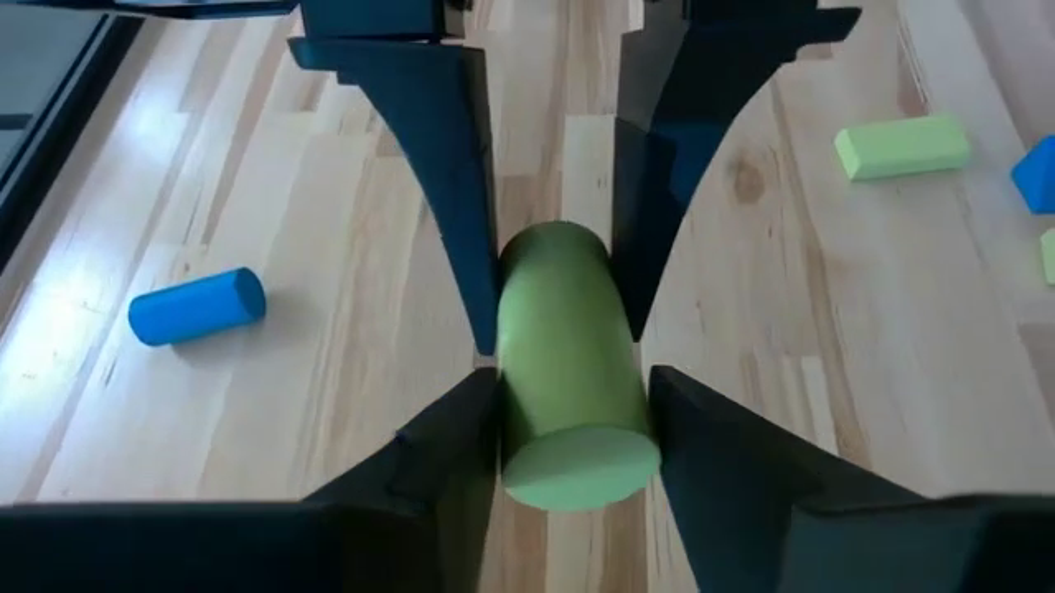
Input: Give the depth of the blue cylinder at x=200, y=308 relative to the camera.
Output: 288 mm
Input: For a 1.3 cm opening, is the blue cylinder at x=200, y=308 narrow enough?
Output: No
